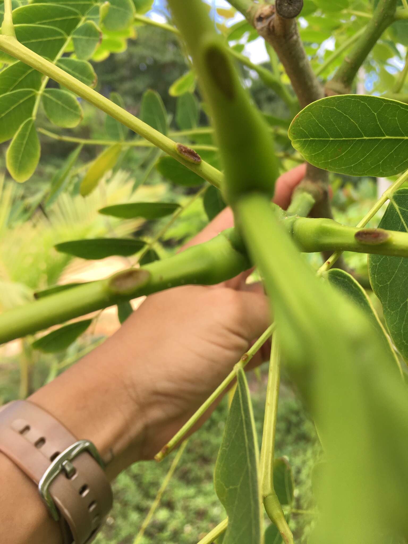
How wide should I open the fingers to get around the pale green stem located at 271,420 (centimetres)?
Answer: 0.4 centimetres
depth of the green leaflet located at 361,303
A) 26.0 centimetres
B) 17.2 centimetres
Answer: B)
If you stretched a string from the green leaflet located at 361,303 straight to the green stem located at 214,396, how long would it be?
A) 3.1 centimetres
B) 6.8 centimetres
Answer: B)
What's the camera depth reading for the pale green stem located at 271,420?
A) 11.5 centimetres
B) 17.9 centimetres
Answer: B)
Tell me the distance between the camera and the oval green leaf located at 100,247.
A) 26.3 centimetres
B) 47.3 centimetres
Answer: A)
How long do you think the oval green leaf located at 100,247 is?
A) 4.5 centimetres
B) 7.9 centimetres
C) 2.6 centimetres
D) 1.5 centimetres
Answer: A)
